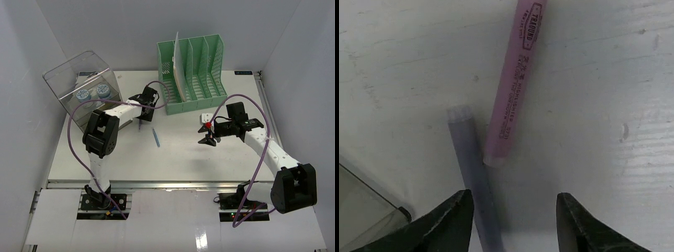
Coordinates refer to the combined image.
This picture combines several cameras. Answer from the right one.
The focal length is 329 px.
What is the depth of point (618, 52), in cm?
13.3
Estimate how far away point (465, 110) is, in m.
0.153
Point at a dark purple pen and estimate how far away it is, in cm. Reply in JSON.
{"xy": [477, 202], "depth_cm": 16.2}
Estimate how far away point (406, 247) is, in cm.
8.4
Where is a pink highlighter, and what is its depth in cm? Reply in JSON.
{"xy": [518, 68], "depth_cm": 13.5}
